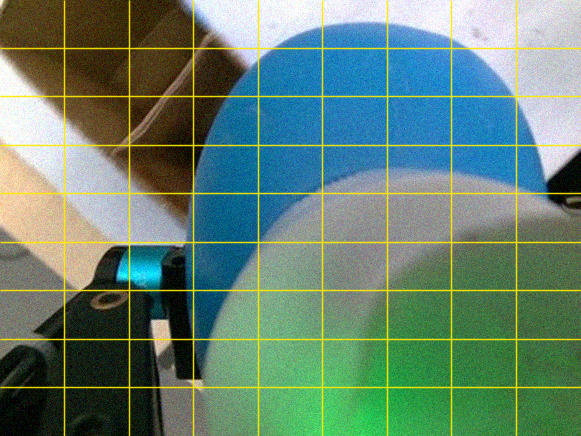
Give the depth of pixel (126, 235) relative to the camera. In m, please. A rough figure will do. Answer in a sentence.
That's 0.42 meters.
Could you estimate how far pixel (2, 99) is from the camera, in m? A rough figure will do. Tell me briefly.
0.40 meters from the camera.
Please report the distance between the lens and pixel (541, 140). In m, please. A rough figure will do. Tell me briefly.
0.39 meters from the camera.
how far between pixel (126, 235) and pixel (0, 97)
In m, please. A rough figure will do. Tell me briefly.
About 0.18 meters apart.
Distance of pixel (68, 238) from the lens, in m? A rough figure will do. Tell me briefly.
Around 0.43 meters.
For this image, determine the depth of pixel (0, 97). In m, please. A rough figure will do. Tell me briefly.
0.40 meters from the camera.
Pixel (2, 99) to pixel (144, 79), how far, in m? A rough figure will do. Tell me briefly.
Estimated: 0.14 meters.
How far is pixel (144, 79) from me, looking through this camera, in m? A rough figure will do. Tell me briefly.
About 0.39 meters from the camera.
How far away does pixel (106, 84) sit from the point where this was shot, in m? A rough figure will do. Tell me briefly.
Roughly 0.37 meters.
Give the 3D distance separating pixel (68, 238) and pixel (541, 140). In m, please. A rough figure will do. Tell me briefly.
Straight line: 0.51 meters.
